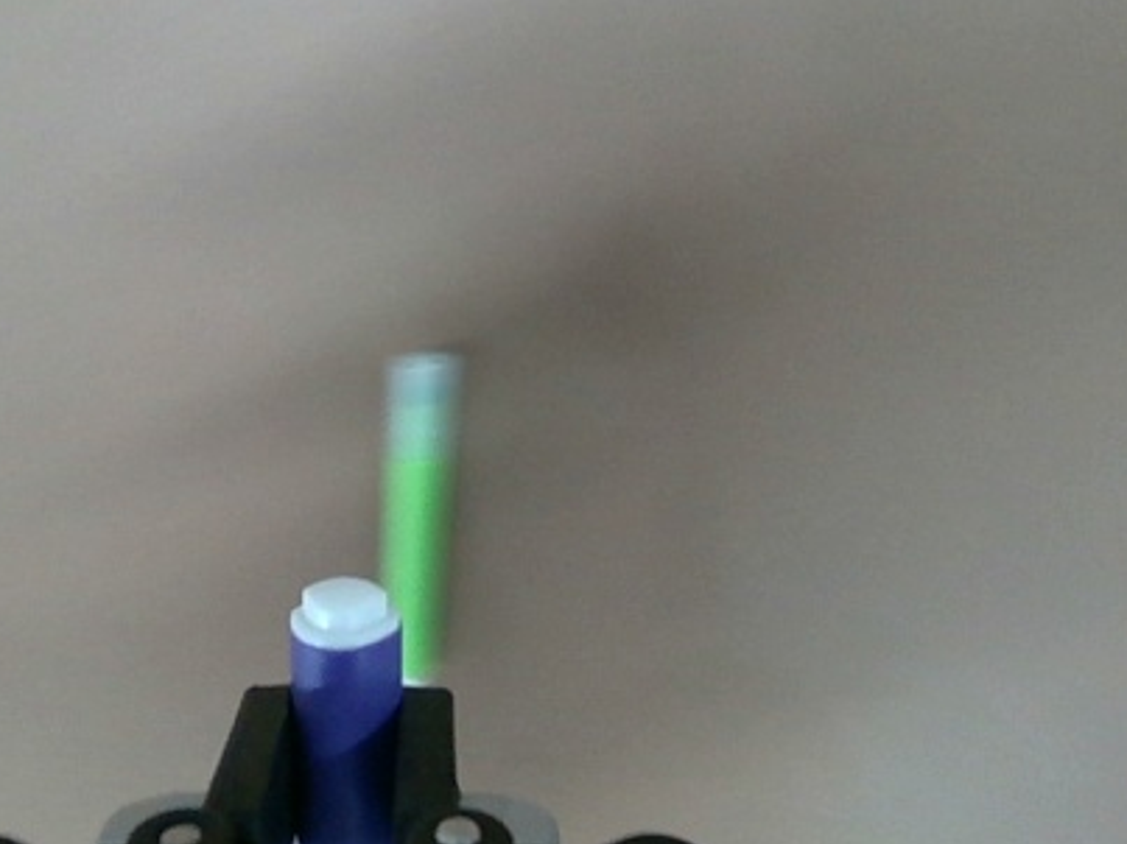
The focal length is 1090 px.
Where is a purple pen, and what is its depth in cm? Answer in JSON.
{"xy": [342, 672], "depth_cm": 14.6}
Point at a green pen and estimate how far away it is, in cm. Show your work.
Location: (423, 496)
Endpoints: (380, 516), (450, 519)
Apparent size = sqrt((450 - 380)**2 + (519 - 516)**2) = 70 px
Real size ~ 2.5 cm
Distance = focal length * real size / apparent size = 1090 * 2.5 / 70 = 38.9 cm
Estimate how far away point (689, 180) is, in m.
0.346
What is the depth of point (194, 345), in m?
0.375
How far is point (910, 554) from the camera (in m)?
0.392
